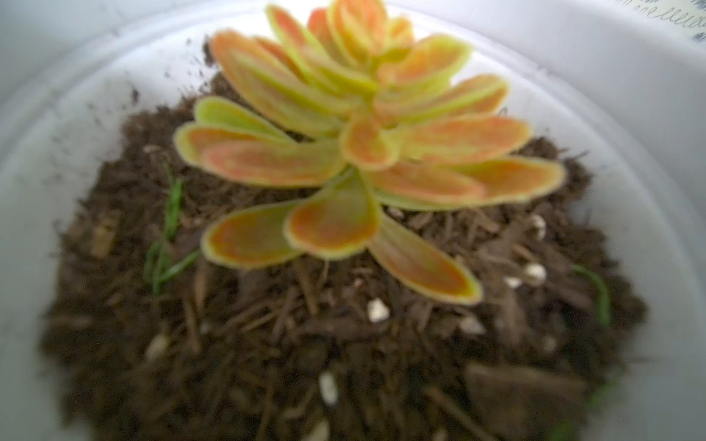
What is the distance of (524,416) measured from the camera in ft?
0.220

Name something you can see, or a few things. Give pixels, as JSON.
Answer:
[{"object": "orange-green rosette", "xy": [355, 153]}]

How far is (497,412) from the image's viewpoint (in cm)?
8.2

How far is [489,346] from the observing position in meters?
0.127

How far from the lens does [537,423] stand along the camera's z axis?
0.206 feet

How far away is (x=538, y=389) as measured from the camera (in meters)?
0.120

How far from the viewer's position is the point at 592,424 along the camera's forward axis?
0.116m
